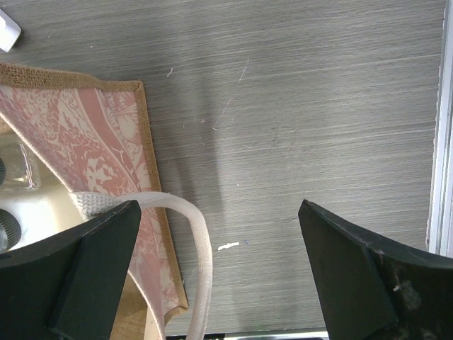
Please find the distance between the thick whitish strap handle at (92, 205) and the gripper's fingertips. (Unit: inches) About 2.5 in
